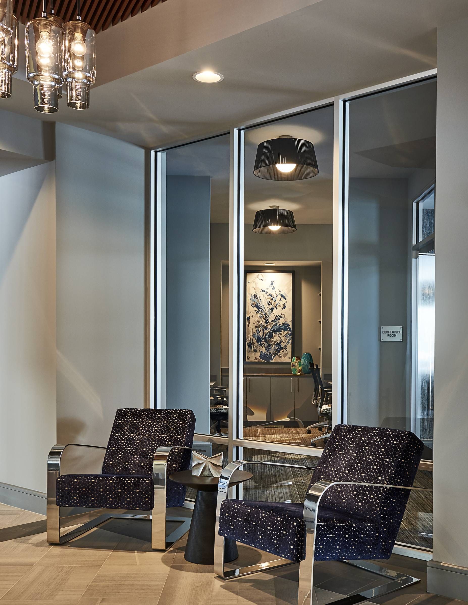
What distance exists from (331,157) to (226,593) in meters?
2.76

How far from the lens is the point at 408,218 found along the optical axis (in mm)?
3631

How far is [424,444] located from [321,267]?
4.37ft

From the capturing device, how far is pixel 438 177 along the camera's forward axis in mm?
2947

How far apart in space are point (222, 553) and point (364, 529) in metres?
0.82

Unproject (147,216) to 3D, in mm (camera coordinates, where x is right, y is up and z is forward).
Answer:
(-740, 729, 4922)

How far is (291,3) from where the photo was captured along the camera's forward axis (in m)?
2.84

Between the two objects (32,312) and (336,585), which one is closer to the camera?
(336,585)

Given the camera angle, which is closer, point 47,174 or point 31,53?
point 31,53

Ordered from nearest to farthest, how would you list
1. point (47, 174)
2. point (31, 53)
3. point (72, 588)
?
point (31, 53) < point (72, 588) < point (47, 174)

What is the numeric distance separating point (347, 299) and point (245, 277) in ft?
2.82

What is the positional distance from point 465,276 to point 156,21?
90.4 inches

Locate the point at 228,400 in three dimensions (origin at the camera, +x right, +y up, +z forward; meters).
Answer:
(-0.04, -0.74, 4.38)

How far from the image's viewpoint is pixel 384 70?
11.3 feet

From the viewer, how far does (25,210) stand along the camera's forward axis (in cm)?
451

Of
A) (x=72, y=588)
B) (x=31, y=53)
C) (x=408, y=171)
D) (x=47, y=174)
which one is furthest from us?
(x=47, y=174)

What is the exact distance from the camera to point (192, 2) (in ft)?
10.7

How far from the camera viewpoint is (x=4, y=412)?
4641 mm

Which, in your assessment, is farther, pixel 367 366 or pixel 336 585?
pixel 367 366

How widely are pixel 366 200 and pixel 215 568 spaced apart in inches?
95.2

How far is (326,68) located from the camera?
342 cm

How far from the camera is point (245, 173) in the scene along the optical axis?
437 centimetres

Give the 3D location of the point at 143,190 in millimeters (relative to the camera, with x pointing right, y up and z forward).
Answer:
(-768, 953, 4922)
